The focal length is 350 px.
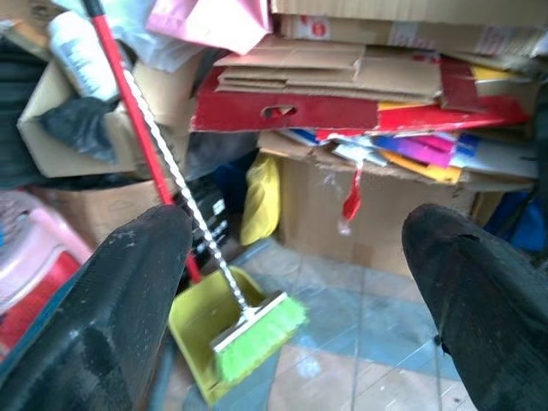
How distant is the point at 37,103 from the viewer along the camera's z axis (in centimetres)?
71.1

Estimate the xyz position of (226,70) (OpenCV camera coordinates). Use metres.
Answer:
(-0.087, -0.222, 0.578)

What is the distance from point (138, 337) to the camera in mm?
68

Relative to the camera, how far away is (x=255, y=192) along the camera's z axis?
2.972ft

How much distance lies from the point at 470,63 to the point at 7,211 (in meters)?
0.871

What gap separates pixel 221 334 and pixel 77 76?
0.639 meters

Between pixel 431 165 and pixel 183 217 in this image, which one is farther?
pixel 431 165

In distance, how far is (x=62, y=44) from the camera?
2.313 ft

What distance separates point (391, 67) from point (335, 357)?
0.655m

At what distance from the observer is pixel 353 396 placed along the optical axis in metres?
0.787

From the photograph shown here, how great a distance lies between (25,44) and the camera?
69.6 cm

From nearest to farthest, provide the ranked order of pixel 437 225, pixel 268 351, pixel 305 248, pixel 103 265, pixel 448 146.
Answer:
pixel 103 265
pixel 437 225
pixel 448 146
pixel 268 351
pixel 305 248

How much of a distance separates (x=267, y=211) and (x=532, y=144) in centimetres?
59.5

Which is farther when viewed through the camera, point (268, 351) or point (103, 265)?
point (268, 351)

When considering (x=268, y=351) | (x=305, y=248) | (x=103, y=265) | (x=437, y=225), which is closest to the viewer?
(x=103, y=265)

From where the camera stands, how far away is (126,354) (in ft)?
0.208

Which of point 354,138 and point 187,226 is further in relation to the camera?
point 354,138

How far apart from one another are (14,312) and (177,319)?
0.329m

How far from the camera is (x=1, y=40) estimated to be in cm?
67.0

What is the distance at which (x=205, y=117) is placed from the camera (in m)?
0.582

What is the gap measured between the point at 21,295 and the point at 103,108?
0.363m

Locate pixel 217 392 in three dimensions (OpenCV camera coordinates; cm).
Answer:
(-14.1, 43.3, 80.4)

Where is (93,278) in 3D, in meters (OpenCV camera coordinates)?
(-0.033, 0.013, 0.063)
